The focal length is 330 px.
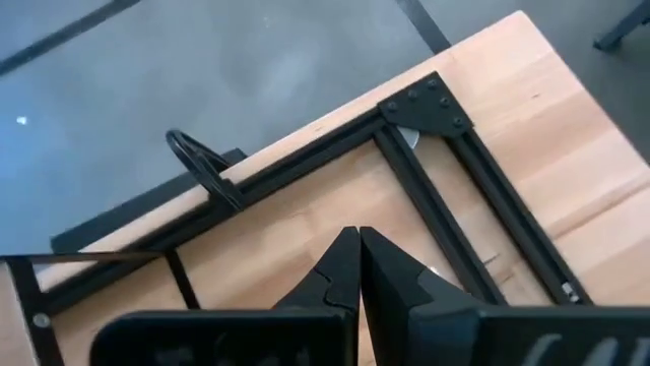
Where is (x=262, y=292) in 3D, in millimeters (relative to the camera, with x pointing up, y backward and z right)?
(-97, -292, -61)

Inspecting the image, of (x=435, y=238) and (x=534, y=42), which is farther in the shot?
(x=534, y=42)

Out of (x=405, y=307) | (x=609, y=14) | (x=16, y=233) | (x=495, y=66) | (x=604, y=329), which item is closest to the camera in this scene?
(x=604, y=329)

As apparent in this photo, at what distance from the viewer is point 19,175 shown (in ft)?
4.25

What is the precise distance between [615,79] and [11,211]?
227.2 centimetres

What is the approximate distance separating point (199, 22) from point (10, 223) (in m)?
1.08

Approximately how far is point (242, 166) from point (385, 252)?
25.6cm

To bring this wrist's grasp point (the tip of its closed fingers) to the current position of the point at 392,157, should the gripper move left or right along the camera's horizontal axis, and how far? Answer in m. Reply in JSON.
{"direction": "right", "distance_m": 0.043}

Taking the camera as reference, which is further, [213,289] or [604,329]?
[213,289]

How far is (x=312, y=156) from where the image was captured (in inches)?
11.53

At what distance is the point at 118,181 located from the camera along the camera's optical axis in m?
1.25

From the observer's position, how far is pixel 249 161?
1.042ft

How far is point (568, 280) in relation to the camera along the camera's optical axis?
0.25 meters

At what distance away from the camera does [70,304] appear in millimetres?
297

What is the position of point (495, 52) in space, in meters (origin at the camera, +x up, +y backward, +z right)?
(0.125, -0.314, 0.158)

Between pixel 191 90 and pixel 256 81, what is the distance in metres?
0.27

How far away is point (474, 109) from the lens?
11.98 inches

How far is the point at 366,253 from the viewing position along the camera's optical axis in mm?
87

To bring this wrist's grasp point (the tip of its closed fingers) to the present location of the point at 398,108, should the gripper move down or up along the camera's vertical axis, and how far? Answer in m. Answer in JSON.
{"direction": "up", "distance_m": 0.083}

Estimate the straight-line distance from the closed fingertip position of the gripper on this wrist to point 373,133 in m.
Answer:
0.20

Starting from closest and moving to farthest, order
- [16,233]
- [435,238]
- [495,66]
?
[435,238] → [495,66] → [16,233]

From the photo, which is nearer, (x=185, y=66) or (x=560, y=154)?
(x=560, y=154)

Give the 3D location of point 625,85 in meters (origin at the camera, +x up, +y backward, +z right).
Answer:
(0.329, -1.104, 0.998)

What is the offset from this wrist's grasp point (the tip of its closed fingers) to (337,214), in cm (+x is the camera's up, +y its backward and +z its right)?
(-1.0, -19.0, -0.4)

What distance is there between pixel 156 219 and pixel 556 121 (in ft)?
1.25

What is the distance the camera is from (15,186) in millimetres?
1288

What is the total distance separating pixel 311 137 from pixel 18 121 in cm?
165.0
